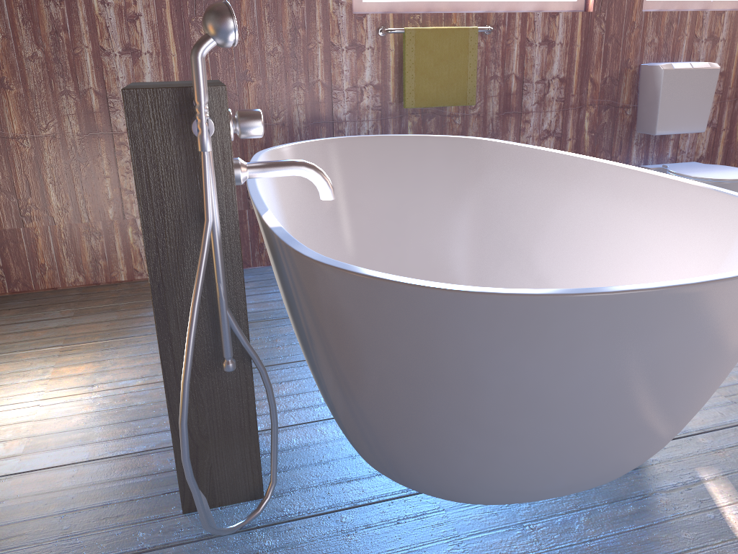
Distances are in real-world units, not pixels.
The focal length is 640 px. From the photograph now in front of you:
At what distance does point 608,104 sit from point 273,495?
2827 mm

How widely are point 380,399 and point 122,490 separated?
0.76m

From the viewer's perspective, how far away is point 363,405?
1326 mm

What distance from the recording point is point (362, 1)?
9.82ft

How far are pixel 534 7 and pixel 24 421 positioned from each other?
289 centimetres

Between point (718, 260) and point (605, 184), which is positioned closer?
point (718, 260)

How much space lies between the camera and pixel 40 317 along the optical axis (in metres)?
2.64

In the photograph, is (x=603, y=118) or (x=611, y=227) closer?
(x=611, y=227)

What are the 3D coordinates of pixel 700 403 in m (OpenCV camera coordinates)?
(0.69, 0.26, 1.32)

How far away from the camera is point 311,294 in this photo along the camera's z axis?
4.10 ft

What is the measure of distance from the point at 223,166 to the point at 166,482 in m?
0.84

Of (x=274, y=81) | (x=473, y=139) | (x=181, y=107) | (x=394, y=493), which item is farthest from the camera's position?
(x=274, y=81)

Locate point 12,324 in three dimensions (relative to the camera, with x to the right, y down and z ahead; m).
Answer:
(-1.43, 0.19, 2.57)

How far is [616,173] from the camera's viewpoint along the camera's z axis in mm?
2006

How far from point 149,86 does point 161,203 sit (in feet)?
0.74

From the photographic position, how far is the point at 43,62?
8.78 feet

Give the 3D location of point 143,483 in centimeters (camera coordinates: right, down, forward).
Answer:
(-57, 52, 160)

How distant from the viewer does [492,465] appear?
1276 mm

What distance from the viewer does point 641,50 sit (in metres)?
3.38

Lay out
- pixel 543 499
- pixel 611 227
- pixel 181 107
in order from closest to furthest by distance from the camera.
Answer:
pixel 181 107
pixel 543 499
pixel 611 227

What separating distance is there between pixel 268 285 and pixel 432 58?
131 cm

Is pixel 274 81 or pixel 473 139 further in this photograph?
pixel 274 81

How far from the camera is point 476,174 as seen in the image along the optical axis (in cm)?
265
